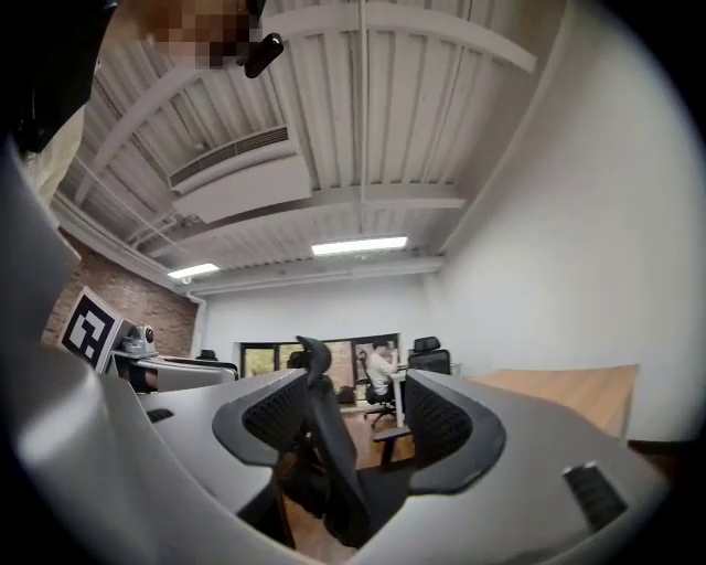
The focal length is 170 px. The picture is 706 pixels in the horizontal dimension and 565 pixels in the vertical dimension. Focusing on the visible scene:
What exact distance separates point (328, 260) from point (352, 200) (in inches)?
49.18

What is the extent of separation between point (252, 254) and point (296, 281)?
3.222 ft

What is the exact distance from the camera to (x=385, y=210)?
2164 mm

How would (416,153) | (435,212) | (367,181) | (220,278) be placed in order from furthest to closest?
(220,278), (435,212), (367,181), (416,153)

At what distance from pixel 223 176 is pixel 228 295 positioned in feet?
9.709

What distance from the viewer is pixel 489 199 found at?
1.418 m

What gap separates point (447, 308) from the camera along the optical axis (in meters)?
2.698

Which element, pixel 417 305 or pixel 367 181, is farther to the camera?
pixel 417 305

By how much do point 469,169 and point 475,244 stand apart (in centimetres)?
90.7

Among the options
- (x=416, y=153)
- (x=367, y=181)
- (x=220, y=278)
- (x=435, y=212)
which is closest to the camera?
(x=416, y=153)

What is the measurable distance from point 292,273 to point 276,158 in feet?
6.024

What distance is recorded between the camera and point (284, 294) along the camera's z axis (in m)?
3.182

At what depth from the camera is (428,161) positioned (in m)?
1.478

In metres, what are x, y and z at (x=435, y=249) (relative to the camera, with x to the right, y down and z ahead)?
(1.398, -0.598, 2.724)

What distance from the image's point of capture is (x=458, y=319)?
2.376 metres

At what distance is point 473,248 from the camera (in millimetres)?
1854

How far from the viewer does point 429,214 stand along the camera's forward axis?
2284 mm

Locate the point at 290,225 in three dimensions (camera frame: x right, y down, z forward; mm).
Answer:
(-920, -834, 2217)

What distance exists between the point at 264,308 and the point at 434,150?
3.695 metres

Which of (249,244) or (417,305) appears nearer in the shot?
(249,244)

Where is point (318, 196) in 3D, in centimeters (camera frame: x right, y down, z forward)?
(-40.9, -96.6, 170.1)

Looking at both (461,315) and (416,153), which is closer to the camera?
(416,153)

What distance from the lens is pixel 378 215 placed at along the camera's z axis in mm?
2254
